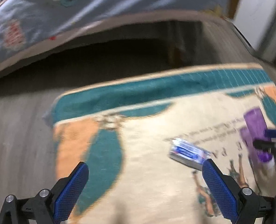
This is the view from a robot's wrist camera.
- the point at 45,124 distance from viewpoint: 49.1 cm
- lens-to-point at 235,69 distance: 26.5 cm
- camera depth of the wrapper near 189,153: 18.0 cm
